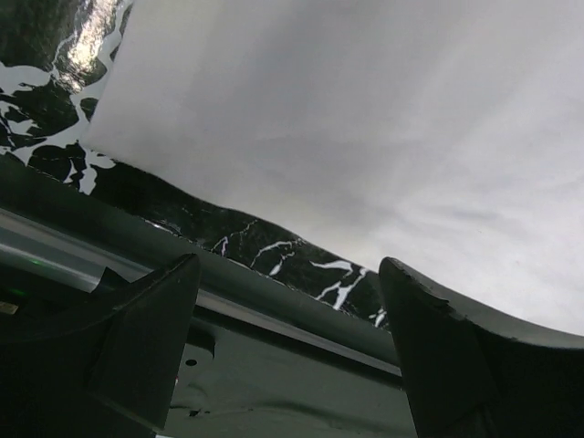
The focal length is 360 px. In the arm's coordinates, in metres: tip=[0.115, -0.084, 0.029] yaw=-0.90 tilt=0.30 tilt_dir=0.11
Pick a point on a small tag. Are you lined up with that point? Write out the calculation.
Small tag: pixel (6, 307)
Spot straight below the gripper: (281, 237)
Error right in the image ≈ -0.117 m
Error up in the image ≈ -0.013 m
Image right, in the arm's axes = (cos(yaw), sin(yaw)) = (cos(-0.90), sin(-0.90)) = (0.622, -0.783)
Image up, in the arm's axes = (-sin(yaw), cos(yaw)) = (0.783, 0.622)
Move = error right × image right + error up × image up = -0.117 × (0.622, -0.783) + (-0.013) × (0.783, 0.622) = (-0.083, 0.084) m
New position = tip + move = (0.115, -0.084) + (-0.083, 0.084) = (0.032, 0.000) m
Length of the move = √((-0.083)² + 0.084²) = 0.118 m
Lined up (within 0.02 m)? 0.118 ≥ 0.02, so no
